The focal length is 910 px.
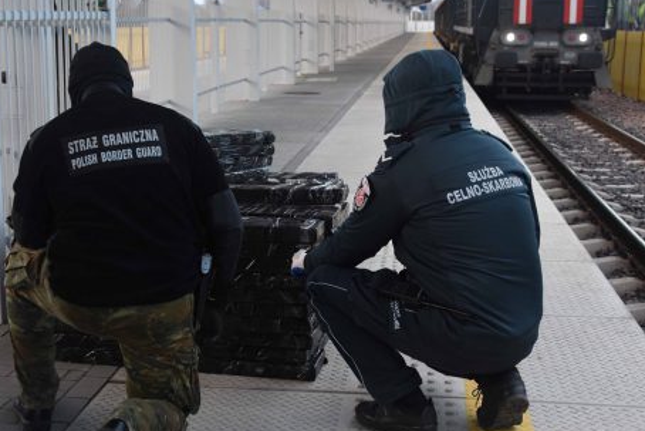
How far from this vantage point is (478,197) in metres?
3.44

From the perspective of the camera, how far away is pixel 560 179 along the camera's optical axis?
447 inches

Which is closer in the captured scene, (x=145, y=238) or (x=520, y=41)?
(x=145, y=238)

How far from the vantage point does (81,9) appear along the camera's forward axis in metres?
5.81

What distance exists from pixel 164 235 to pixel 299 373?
1.30 m

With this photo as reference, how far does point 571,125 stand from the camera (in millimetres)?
16833

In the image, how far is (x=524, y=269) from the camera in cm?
351

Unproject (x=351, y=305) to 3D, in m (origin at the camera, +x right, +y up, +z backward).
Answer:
(0.12, -0.36, -3.67)

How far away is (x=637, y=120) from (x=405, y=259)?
603 inches

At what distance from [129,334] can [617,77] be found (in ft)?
73.6

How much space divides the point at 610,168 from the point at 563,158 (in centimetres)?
93

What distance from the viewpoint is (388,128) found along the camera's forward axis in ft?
11.9

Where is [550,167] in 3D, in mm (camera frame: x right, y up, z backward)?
(3057, 650, -12301)

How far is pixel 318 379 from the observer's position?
14.4ft

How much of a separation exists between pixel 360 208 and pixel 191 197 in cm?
66

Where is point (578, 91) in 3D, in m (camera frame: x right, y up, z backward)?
(5.29, 2.55, -18.91)

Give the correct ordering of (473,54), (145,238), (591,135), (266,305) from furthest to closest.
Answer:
(473,54) > (591,135) > (266,305) > (145,238)

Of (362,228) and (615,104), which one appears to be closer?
(362,228)

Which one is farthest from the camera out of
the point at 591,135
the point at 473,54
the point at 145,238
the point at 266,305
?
the point at 473,54

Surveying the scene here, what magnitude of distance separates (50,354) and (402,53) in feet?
138

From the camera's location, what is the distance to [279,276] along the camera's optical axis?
4.18 meters

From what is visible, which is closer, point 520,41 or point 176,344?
point 176,344

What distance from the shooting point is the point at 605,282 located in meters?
6.10
